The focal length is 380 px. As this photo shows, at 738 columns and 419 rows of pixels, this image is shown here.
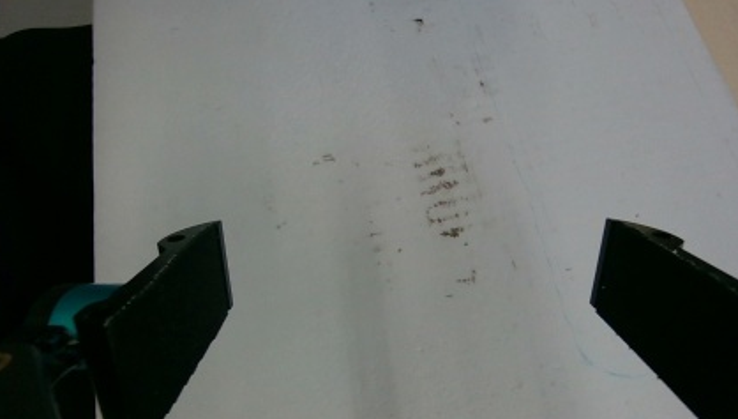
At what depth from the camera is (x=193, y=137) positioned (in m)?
0.275

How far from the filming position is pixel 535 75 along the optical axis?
30.7 cm

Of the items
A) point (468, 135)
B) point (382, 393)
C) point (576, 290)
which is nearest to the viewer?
point (382, 393)

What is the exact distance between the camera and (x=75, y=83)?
35.9 centimetres

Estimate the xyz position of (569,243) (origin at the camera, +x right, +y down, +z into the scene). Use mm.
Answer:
(141, 24, 270)

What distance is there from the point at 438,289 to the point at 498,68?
0.601 ft

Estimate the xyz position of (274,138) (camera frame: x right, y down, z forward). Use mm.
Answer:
(-69, -51, 278)

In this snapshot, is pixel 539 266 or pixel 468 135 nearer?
pixel 539 266

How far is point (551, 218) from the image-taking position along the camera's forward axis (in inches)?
10.79

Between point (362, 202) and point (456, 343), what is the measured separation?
0.112 metres

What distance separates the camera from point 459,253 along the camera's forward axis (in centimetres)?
26.3

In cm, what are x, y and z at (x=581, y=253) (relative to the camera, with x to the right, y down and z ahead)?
(14.9, 3.1, 26.8)

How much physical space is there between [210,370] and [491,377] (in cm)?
17.5

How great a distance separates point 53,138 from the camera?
34.1cm

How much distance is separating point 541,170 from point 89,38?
0.444 meters

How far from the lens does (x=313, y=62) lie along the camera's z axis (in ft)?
0.978

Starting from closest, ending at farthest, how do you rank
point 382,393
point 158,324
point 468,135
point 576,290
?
point 158,324, point 382,393, point 576,290, point 468,135

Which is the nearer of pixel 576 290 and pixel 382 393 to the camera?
pixel 382 393

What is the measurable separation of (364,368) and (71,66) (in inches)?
15.34

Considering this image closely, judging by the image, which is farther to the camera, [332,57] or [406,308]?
[332,57]

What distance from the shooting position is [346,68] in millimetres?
298

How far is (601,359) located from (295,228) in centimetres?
21.9

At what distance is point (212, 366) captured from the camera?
0.233m
